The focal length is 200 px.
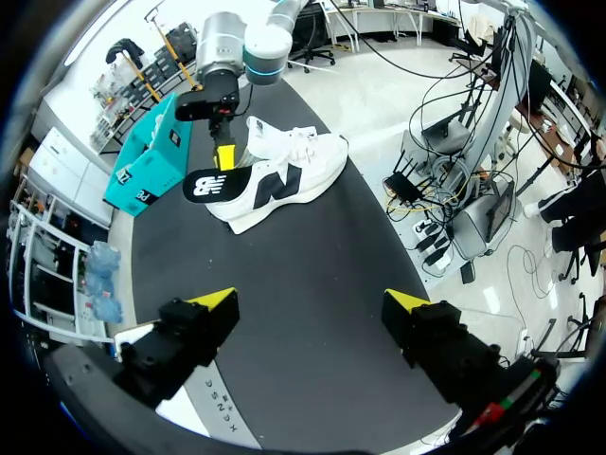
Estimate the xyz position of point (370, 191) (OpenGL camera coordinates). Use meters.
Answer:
(0.119, 0.061, -0.360)

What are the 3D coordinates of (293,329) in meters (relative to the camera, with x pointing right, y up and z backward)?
(-0.024, -0.175, -0.296)

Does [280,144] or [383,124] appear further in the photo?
[383,124]

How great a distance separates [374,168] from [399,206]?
0.289 metres

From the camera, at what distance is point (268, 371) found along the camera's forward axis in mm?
273

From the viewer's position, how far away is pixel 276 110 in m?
0.525

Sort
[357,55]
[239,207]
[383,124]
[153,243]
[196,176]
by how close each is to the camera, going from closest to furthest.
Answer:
1. [196,176]
2. [239,207]
3. [153,243]
4. [383,124]
5. [357,55]

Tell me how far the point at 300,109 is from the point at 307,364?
60.1cm

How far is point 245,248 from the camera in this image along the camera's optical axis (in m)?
0.371

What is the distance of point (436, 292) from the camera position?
862mm

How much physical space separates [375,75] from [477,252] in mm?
2110

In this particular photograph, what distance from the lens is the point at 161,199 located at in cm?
50.3

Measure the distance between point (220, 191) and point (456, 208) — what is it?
1058 mm

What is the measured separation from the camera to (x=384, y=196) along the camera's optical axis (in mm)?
1038

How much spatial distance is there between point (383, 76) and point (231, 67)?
2238 mm

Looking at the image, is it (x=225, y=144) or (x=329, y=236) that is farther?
(x=329, y=236)

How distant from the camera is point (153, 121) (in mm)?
589

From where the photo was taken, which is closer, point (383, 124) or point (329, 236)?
point (329, 236)

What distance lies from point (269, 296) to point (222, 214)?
0.165 meters

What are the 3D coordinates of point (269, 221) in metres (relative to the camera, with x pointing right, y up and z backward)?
(-0.073, 0.004, -0.382)

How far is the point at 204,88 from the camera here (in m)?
0.242

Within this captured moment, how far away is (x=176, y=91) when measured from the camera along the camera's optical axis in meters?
2.246

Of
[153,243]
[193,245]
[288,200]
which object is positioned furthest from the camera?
[153,243]
